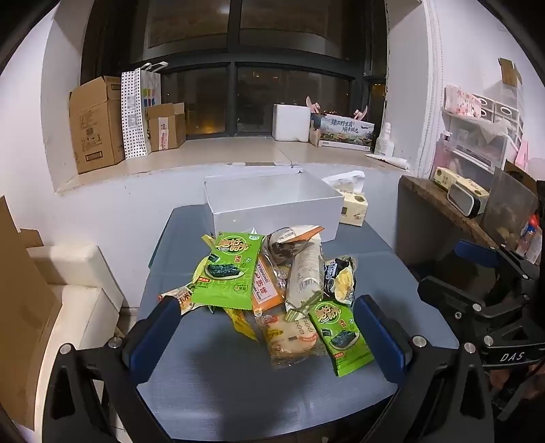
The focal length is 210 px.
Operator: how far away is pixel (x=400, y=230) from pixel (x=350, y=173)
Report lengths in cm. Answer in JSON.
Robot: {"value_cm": 54.9}
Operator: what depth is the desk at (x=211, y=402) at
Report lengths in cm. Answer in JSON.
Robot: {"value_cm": 19.9}
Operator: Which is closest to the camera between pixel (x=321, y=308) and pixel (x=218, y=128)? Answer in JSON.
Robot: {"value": "pixel (x=321, y=308)"}
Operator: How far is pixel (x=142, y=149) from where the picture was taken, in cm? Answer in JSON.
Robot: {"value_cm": 70.8}
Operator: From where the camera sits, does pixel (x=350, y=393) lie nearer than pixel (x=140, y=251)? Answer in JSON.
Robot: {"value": true}
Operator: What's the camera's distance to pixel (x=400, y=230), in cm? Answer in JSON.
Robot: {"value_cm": 85.7}
